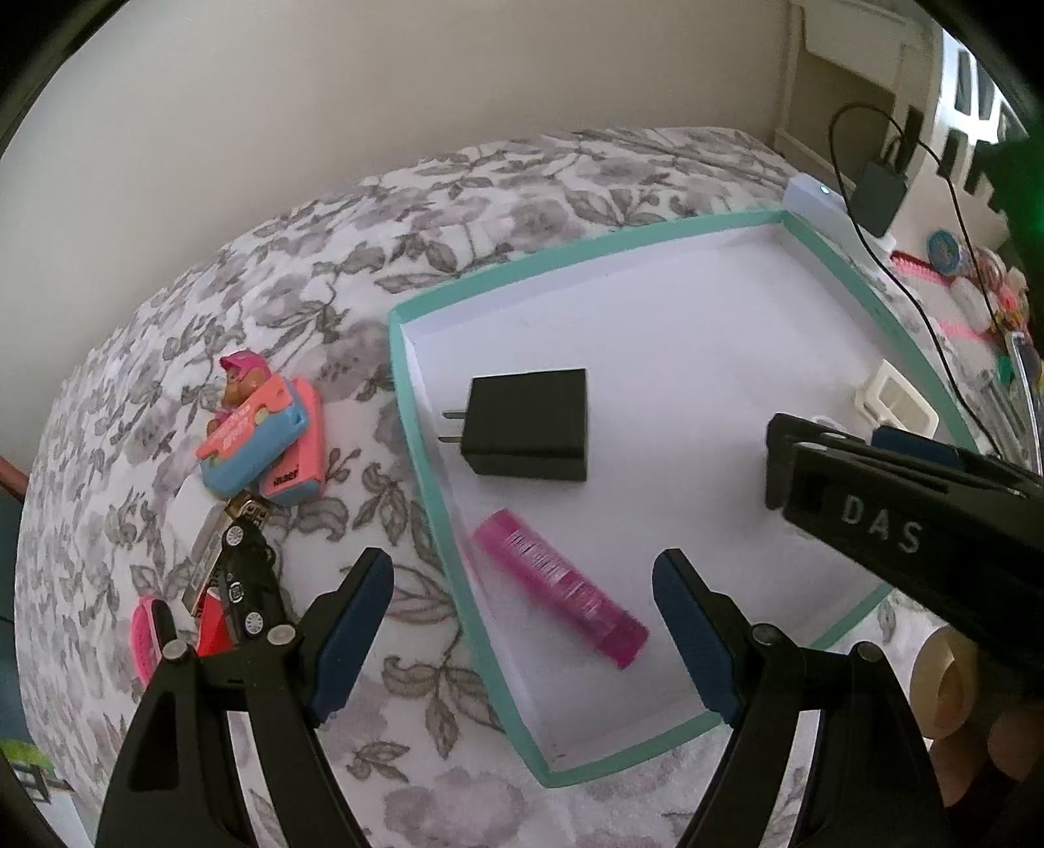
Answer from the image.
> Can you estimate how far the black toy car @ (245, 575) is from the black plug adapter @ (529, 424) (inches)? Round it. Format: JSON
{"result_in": 6}
